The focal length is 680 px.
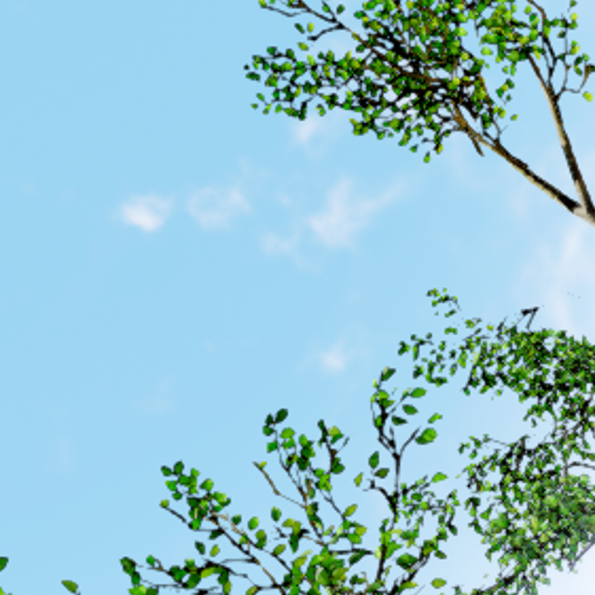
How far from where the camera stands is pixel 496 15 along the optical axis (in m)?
6.93

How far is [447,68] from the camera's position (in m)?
8.55

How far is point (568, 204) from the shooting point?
860 cm

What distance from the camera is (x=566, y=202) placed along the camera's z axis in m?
8.60
